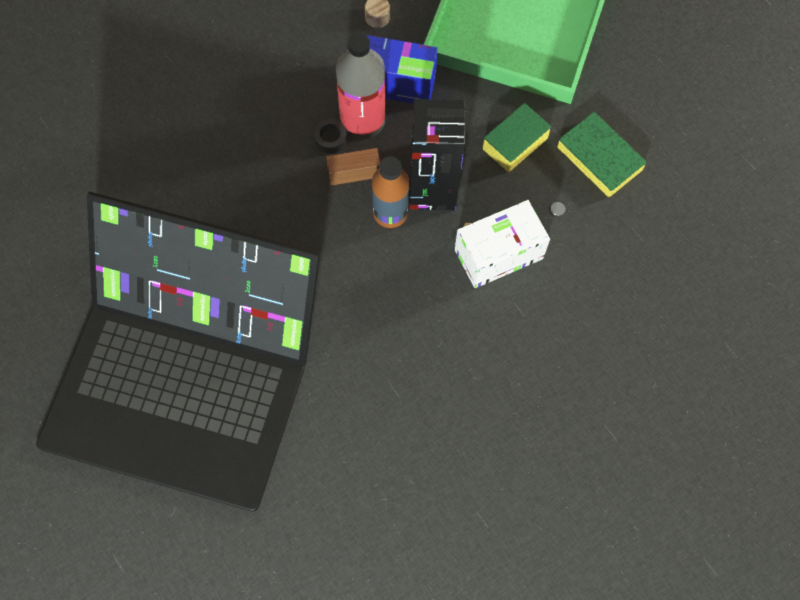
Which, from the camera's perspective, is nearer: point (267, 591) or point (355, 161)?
point (267, 591)

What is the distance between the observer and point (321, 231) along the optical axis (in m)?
1.545

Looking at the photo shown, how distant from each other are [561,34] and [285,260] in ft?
2.091

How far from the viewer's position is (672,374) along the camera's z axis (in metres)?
1.472

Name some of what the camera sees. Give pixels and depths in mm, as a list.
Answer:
- sponge (516, 137): 1562 mm

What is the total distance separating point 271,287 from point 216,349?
0.483 feet

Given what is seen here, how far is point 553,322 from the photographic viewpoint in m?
1.498

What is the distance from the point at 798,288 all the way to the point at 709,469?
1.019ft

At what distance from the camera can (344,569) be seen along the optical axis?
1374 mm

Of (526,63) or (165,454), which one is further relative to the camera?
(526,63)

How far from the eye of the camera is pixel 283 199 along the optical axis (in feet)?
5.129

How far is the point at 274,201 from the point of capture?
1.562m

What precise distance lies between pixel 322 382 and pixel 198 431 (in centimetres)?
18.3

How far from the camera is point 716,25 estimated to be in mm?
1680

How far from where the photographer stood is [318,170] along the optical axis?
1.581 m

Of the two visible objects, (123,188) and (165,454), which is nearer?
(165,454)

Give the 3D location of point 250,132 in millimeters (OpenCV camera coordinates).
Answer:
(-231, -259, 1603)

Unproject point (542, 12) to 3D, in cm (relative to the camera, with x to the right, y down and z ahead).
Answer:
(23.1, -46.6, 168.2)
